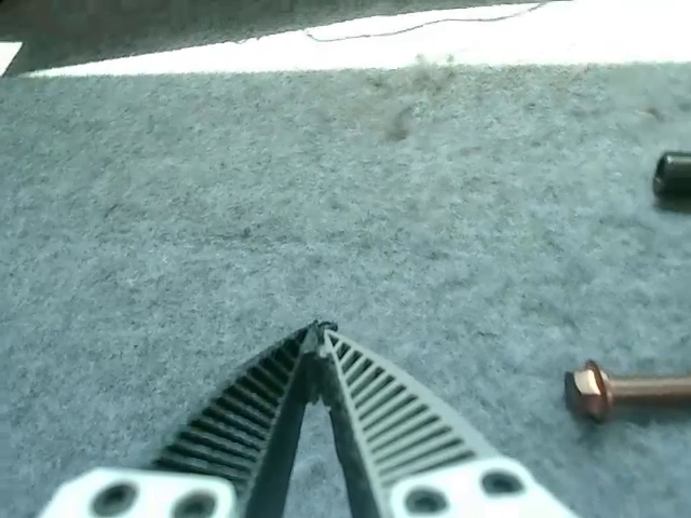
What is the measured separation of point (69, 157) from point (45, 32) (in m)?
0.183

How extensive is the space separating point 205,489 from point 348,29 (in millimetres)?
311

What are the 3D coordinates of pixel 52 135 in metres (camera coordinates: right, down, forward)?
(-0.199, -0.083, 0.330)

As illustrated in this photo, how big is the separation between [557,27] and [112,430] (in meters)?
0.308

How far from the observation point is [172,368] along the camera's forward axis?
8.39 inches

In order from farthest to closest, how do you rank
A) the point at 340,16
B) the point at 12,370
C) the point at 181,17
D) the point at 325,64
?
1. the point at 181,17
2. the point at 340,16
3. the point at 325,64
4. the point at 12,370

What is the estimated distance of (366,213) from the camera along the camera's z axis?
0.234 m

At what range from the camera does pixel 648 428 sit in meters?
0.159

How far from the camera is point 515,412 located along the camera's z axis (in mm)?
171

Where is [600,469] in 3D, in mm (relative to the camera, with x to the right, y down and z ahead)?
(82, 68, 156)

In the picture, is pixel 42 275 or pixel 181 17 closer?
pixel 42 275

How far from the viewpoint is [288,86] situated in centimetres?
30.2

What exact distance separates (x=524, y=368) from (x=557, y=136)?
11.9cm

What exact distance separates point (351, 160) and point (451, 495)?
0.204 metres

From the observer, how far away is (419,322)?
0.198 meters

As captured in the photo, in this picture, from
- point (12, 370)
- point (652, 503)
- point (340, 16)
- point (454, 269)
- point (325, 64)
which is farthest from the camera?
point (340, 16)

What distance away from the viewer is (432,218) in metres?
0.224

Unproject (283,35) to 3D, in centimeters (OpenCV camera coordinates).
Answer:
(-4.3, -15.3, 33.5)

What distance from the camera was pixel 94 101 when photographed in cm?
34.1

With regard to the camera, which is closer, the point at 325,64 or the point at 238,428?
the point at 238,428

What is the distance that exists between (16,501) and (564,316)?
231mm

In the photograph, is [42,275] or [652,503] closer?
[652,503]

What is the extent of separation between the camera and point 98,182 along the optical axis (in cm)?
29.3
